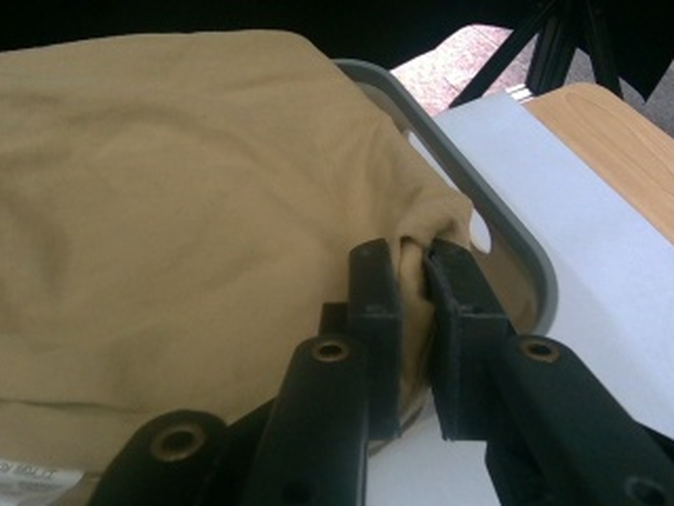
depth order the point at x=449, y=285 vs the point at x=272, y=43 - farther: point at x=272, y=43
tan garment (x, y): x=131, y=211
